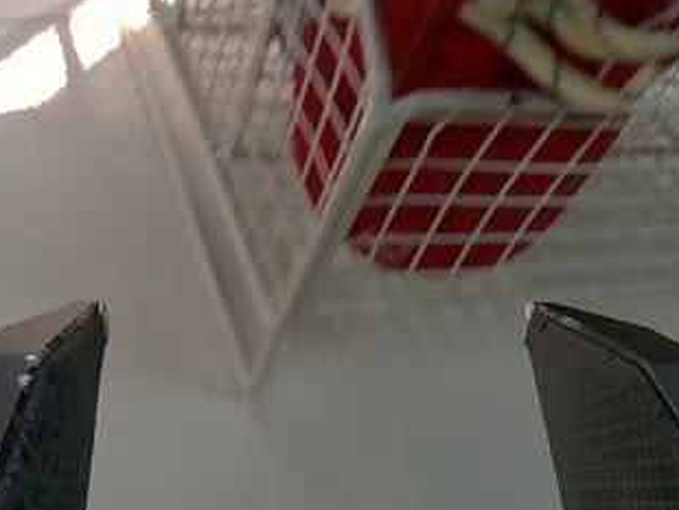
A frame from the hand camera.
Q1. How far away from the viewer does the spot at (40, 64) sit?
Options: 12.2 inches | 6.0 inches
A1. 12.2 inches

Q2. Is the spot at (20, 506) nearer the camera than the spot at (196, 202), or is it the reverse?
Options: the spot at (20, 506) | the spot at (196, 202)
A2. the spot at (20, 506)

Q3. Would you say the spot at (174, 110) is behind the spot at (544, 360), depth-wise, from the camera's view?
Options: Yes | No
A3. Yes

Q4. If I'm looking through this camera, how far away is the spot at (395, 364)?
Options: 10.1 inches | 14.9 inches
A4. 10.1 inches

